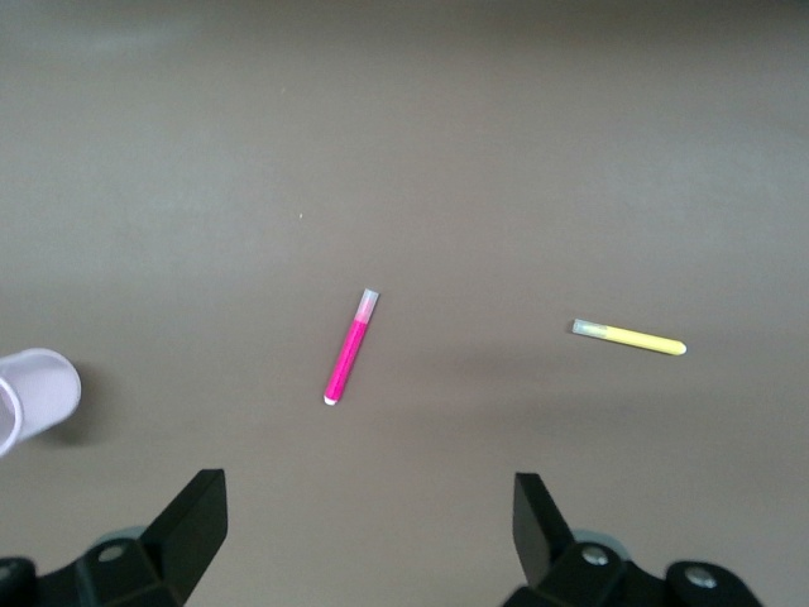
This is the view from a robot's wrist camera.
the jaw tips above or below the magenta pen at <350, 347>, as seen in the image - below
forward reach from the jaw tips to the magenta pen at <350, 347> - 37.4 cm
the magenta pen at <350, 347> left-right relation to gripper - left
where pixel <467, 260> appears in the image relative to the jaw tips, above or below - above
